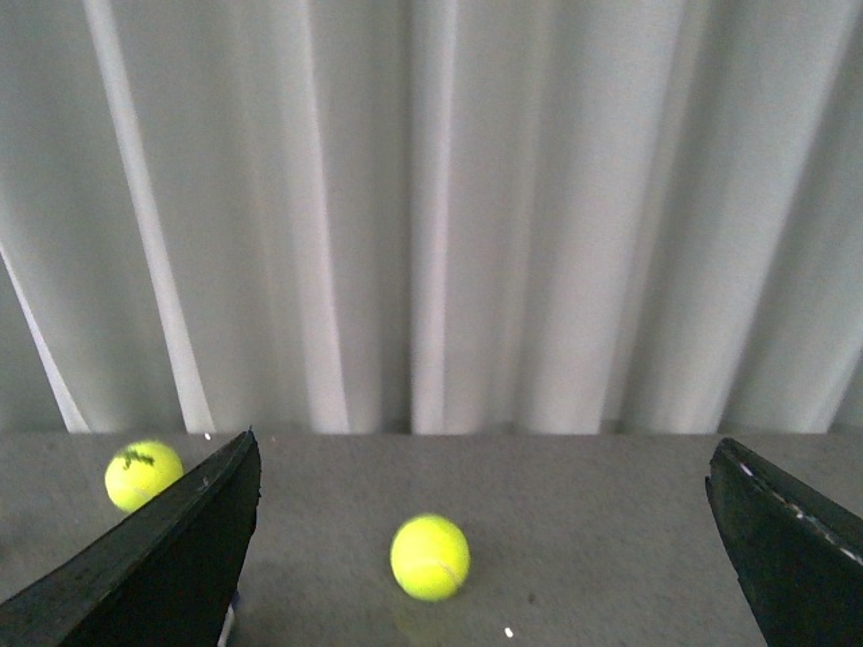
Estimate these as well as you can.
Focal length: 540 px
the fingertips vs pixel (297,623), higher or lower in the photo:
higher
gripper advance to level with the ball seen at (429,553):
8 inches
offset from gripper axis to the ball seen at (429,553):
left 0 inches, down 12 inches
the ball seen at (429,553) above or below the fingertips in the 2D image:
below
